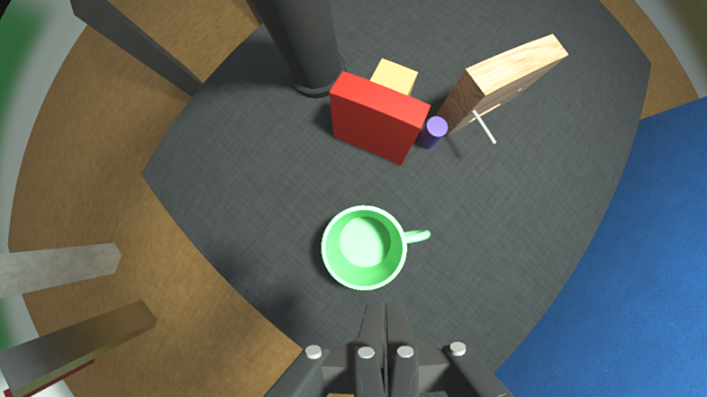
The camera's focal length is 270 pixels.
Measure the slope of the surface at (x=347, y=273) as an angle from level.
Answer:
85°
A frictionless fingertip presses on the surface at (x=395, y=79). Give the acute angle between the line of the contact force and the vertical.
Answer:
0°
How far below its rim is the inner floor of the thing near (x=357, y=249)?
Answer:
82 mm
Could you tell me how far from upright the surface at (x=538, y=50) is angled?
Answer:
90°
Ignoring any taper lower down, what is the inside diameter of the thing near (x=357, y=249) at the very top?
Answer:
89 mm
